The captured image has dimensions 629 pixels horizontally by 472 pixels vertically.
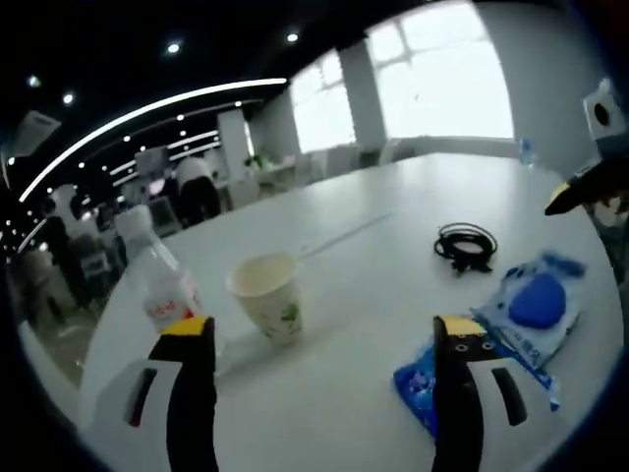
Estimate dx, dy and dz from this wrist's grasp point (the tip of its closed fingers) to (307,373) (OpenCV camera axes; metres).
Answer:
(-0.012, 0.079, 0.034)

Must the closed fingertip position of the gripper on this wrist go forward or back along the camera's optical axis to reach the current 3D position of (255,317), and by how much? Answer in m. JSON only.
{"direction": "forward", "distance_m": 0.048}

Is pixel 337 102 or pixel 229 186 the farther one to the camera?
pixel 337 102

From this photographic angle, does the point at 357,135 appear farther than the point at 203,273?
Yes

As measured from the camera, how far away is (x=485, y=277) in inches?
8.29

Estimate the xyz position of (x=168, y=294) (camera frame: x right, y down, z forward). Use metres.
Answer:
(-0.119, 0.049, 0.123)

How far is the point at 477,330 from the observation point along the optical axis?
74 millimetres

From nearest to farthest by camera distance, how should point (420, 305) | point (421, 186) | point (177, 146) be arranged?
point (420, 305), point (421, 186), point (177, 146)

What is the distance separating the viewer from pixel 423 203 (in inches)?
20.13

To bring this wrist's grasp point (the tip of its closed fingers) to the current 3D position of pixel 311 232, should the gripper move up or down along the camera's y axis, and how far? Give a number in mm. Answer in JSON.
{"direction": "up", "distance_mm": 47}

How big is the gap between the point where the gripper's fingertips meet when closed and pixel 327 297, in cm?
13.7

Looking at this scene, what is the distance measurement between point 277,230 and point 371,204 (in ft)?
0.875

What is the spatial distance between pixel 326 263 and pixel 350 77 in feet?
10.786

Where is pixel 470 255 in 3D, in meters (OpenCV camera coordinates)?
(0.203, 0.033, 0.236)

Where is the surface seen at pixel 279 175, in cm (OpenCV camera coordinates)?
(-69.4, -88.5, 321.9)

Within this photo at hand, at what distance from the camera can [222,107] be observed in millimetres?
4135

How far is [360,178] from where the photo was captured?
0.964 m

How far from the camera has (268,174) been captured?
315.4 cm

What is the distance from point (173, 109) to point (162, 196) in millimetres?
3263

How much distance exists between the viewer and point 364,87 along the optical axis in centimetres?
246.9

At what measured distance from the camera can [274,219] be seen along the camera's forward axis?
0.605m

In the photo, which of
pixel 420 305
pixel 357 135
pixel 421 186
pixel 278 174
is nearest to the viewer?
pixel 420 305

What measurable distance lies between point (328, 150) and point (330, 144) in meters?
1.507

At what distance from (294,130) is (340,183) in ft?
13.140

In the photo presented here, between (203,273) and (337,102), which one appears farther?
(337,102)

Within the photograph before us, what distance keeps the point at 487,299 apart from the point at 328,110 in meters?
3.818

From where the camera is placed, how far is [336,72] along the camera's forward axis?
2749 millimetres
